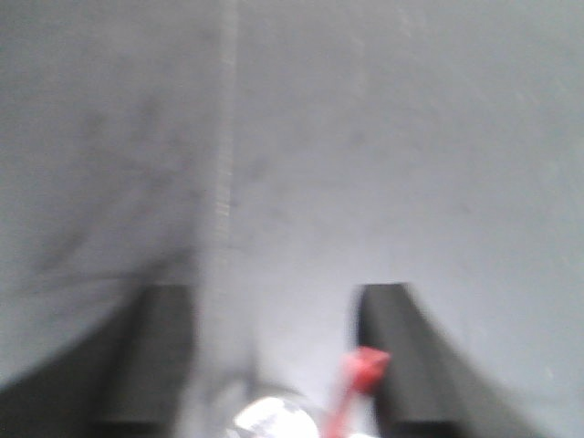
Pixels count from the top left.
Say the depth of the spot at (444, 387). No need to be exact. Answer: I'd estimate 3 inches.
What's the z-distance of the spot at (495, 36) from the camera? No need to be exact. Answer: I'd say 11 inches.
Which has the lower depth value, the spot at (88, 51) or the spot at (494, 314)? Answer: Going with the spot at (88, 51).
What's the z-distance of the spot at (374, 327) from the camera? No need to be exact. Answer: The spot at (374, 327) sits about 4 inches away.
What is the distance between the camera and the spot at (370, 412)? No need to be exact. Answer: Looks like 4 inches.
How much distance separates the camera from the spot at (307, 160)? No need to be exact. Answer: It's roughly 9 inches from the lens.
